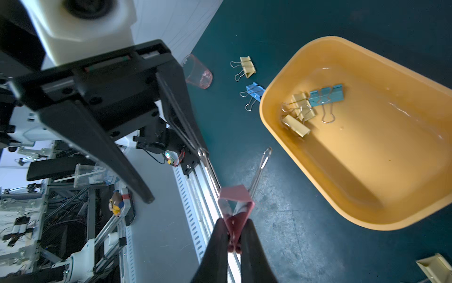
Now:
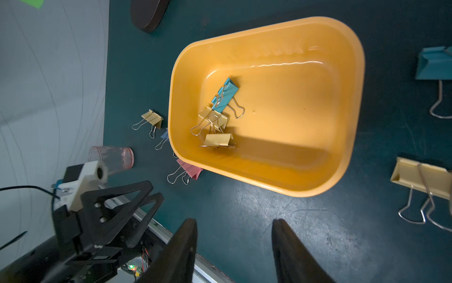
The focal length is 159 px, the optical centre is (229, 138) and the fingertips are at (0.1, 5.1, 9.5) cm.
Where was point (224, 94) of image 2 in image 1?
[327, 95]
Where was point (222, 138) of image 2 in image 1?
[300, 128]
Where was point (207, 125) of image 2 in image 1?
[295, 109]
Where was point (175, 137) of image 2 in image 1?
[266, 100]
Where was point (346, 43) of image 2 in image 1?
out of view
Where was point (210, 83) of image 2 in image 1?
[319, 76]
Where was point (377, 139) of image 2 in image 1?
[432, 229]
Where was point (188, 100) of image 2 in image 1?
[294, 78]
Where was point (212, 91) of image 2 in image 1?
[317, 84]
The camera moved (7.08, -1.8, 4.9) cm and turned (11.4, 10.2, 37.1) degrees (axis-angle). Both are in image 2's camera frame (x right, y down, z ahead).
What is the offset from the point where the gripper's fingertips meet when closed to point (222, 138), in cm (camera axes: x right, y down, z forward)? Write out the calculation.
Match in image 1: (300, 128)
Lens distortion: small
Without the rotation = (300, 128) rotated by (-11.4, -10.2, -37.1) degrees = (260, 128)
Shift in x = 260 − 222 = 38 px
Pixels from centre = 260 − 229 = 31 px
Depth = (focal length × move right − pixels from centre × move ahead) ÷ shift = (159 × 7.08 − 31 × 4.9) ÷ 38 = (1125.72 − 151.9) ÷ 38 = 973.82 ÷ 38 = 25.6 cm
Right of the camera ≈ -1.3 cm
Down from the camera ≈ 0.0 cm
Offset = (right, down, depth) − fingertips = (-1.3, 0.0, 25.6) − (0.1, 5.1, 9.5) = (-1.4, -5.1, 16.1) cm
Between the fingers? no
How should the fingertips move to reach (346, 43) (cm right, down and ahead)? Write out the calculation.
Match in image 1: out of view, so can't triangulate
Estimated depth ≈ 14.2 cm
Right of the camera ≈ 10.5 cm
Down from the camera ≈ -8.0 cm
Offset = (right, down, depth) − fingertips = (10.5, -8.0, 14.2) − (0.1, 5.1, 9.5) = (10.4, -13.1, 4.7) cm
Between the fingers? no
